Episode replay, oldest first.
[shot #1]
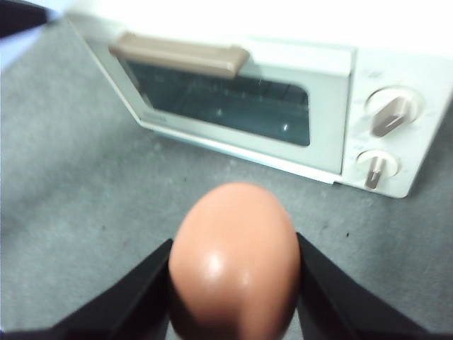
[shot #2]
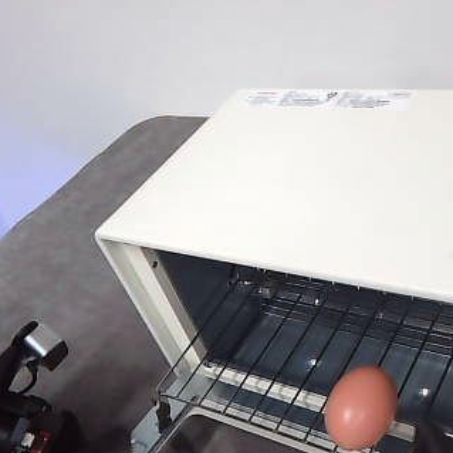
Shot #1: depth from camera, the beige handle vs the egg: farther
